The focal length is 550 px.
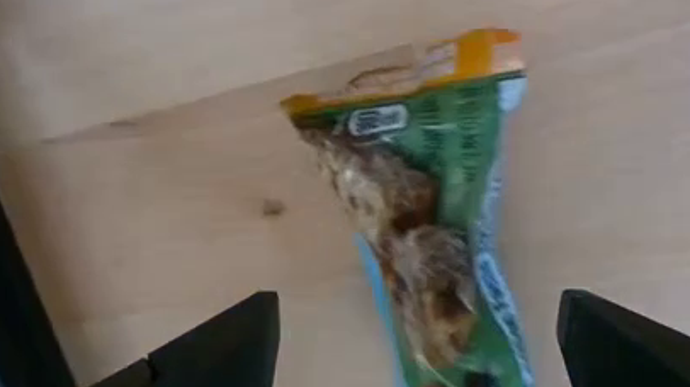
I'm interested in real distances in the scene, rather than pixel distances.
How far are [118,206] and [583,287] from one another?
0.12m

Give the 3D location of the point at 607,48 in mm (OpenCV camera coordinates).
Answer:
(56, -31, 118)

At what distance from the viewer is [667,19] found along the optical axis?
11.5 centimetres

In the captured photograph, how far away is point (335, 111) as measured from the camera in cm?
11.6

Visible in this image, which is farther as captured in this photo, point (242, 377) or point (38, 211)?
point (38, 211)

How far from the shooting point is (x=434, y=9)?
0.391ft

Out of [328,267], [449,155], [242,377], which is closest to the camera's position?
[242,377]

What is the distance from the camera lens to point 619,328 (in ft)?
0.27

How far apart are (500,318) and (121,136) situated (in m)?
0.10

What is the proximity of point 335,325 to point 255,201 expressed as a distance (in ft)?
0.12

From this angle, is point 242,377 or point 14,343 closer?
point 242,377

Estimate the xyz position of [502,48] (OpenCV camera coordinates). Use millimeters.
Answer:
(31, -28, 108)

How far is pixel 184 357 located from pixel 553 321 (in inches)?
3.70

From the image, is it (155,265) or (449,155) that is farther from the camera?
(155,265)

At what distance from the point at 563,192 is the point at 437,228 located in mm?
33

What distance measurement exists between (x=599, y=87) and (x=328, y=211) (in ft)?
0.22

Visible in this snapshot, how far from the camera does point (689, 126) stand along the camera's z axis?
0.393 feet

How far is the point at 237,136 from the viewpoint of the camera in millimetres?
130

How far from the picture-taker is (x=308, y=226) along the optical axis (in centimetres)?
13.3

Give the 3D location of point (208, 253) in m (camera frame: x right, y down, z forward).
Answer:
(-0.034, 0.015, 0.138)

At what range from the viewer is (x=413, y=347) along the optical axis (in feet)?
0.41

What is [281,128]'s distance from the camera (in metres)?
0.13

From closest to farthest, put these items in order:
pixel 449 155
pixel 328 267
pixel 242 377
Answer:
pixel 242 377 → pixel 449 155 → pixel 328 267
